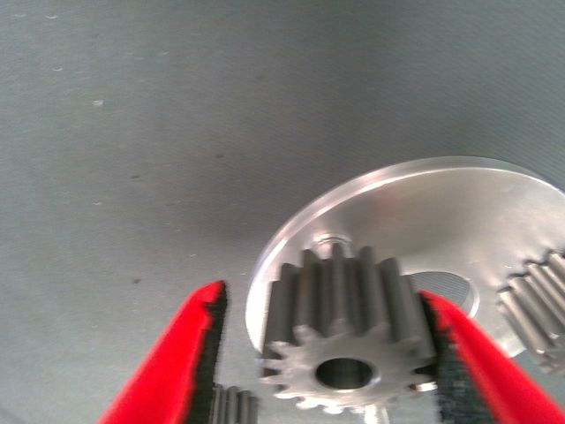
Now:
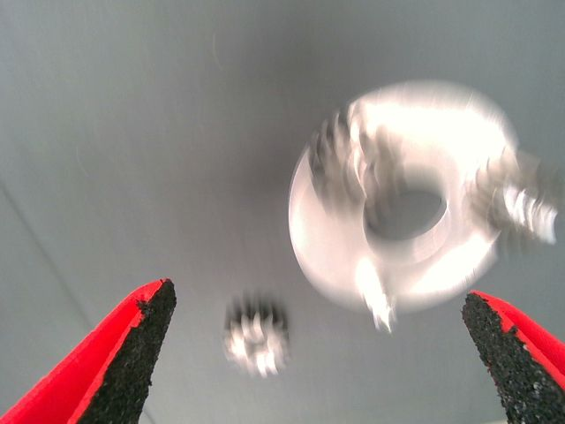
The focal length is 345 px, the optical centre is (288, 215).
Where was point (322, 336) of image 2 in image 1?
[286, 403]
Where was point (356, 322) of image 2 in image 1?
hidden
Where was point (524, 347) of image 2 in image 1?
on the gripper
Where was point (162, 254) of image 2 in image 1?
[60, 337]
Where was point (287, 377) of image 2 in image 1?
out of view
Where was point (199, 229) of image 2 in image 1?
[101, 310]
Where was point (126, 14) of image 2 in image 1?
out of view
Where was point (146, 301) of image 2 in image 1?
on the gripper
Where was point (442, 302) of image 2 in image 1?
hidden
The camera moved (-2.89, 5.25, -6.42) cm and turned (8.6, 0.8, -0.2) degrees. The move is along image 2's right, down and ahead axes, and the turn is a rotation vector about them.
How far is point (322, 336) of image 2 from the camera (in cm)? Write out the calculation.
In image 1: (286, 403)
Lens distortion: small
With the camera's turn undone = (286, 403) rotated by (-8.6, -0.8, 0.2) degrees = (280, 477)
Disparity in y = 477 - 336 = 141 px
Pixels from centre = 477 - 215 = 262 px
Depth = (focal length * move down - pixels from centre * move ahead) / disparity = (345 * 5.25 - 262 * (-6.42)) / 141 = (1811.25 - (-1682.04)) / 141 = 3493.29 / 141 = 24.8 cm
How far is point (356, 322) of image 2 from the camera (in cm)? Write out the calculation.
In image 1: hidden, so can't triangulate
Estimated depth ~ 24.2 cm
